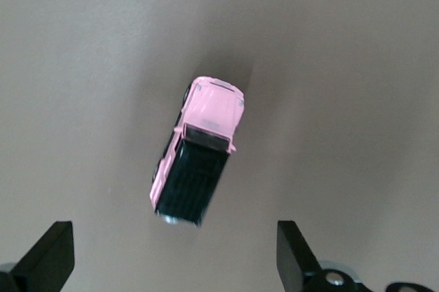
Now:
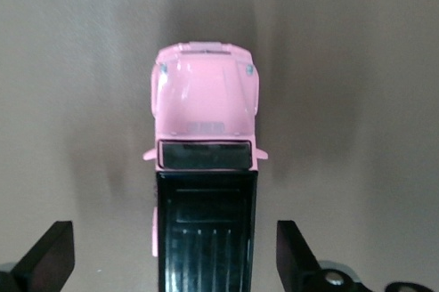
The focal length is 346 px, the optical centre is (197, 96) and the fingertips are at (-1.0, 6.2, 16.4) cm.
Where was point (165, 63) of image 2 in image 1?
[200, 85]
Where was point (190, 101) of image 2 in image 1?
[207, 108]
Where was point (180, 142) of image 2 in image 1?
[194, 128]
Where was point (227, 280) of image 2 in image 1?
[195, 204]
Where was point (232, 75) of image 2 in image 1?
[232, 103]
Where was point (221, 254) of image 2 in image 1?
[198, 189]
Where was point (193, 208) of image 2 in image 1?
[192, 162]
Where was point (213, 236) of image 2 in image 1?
[197, 179]
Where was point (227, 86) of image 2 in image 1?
[227, 108]
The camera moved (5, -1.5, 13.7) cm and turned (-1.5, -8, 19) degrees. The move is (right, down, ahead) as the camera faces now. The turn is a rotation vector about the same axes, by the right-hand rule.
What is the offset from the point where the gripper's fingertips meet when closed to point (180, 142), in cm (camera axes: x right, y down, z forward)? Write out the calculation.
Match in image 1: (194, 128)
Lens distortion: small
With the camera's turn undone = (194, 128) rotated by (1.5, 8, -19) degrees = (251, 111)
Shift in x = 251 - 180 = 71 px
Pixels from centre = 251 - 197 = 54 px
Depth = (focal length · move right - pixels from centre · move ahead) / shift = (346 · 5 - 54 · 13.7) / 71 = (1730 - 739.8) / 71 = 990.2 / 71 = 13.9 cm
Right of the camera = (x - centre x) · depth / focal length = (180 - 197) · 13.9 / 346 = -0.7 cm
Down from the camera = (y - centre y) · depth / focal length = (142 - 96) · 13.9 / 346 = 1.8 cm
From the fingertips = (right, down, depth) - fingertips = (-0.7, 1.8, 13.9) - (-1.0, 6.2, 16.4) = (0.3, -4.4, -2.5) cm
Between the fingers? no
